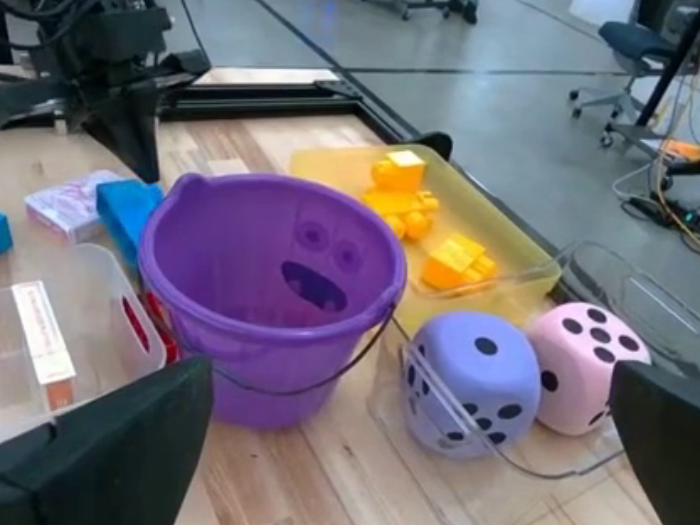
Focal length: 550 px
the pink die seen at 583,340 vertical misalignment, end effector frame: 5.2 inches down.
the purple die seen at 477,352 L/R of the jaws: Right.
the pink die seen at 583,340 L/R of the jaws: Right.
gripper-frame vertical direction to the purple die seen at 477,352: Down.
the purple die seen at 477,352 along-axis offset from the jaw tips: 9.8 inches.
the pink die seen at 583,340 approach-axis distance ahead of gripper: 11.2 inches.
